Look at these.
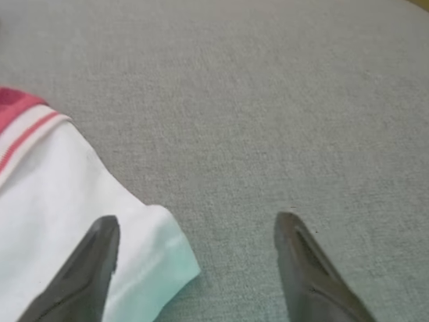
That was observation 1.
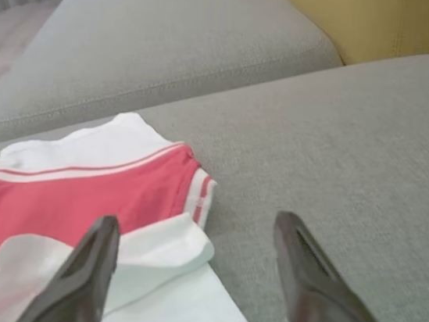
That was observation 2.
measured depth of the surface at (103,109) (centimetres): 52.9
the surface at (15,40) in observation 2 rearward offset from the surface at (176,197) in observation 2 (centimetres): 211.6
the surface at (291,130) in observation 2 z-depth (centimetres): 30.0
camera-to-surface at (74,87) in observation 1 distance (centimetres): 22.2
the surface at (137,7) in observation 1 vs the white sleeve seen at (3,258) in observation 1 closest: white sleeve seen at (3,258) in observation 1
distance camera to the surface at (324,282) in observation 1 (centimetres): 8.1
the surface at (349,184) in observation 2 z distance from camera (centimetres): 23.9
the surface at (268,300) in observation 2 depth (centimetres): 17.9
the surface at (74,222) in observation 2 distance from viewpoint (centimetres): 23.2
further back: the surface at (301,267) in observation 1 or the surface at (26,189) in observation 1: surface at (26,189) in observation 1
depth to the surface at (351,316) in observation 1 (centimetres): 7.3
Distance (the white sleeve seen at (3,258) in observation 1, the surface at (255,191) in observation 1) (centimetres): 11.2
